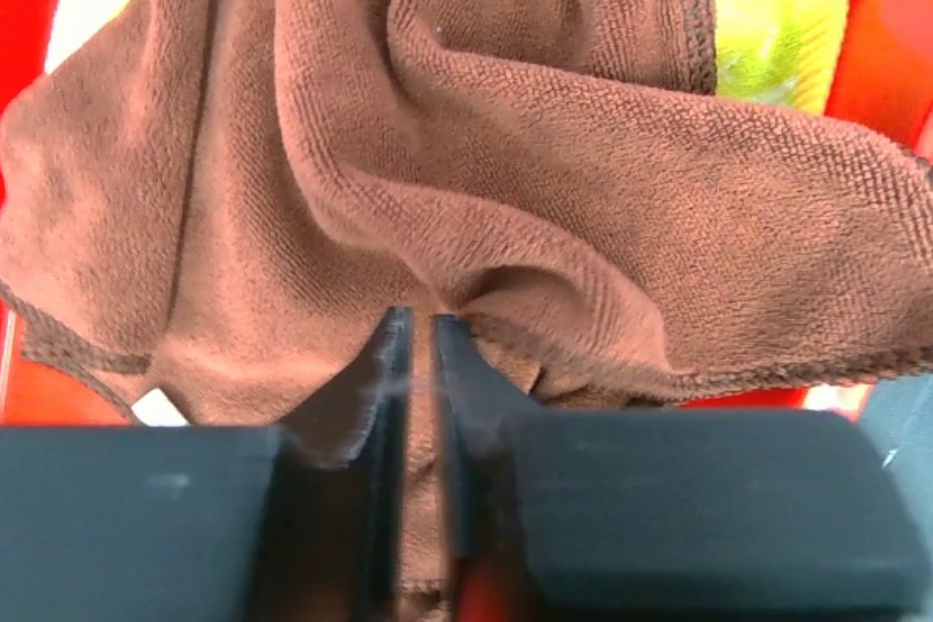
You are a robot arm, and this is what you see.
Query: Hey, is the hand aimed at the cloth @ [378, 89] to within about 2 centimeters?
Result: No.
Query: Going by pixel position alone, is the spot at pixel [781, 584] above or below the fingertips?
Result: Below.
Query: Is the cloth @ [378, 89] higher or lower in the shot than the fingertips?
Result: Higher.
